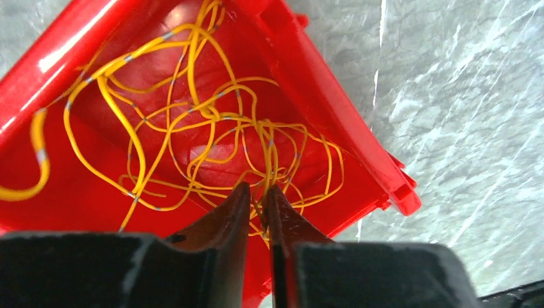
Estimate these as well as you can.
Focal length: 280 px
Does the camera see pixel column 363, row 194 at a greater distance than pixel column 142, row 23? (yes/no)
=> yes
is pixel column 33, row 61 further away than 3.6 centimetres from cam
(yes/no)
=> yes
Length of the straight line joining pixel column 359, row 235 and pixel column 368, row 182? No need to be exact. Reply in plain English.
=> 9 centimetres
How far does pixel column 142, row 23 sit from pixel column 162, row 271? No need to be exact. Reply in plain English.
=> I'd say 13 centimetres.
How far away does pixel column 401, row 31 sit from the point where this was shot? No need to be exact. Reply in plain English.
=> 17 centimetres from the camera.
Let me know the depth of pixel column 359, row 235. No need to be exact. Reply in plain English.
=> Somewhere near 25 centimetres.
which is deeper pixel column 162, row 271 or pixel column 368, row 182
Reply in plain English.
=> Pixel column 368, row 182, it's more distant.
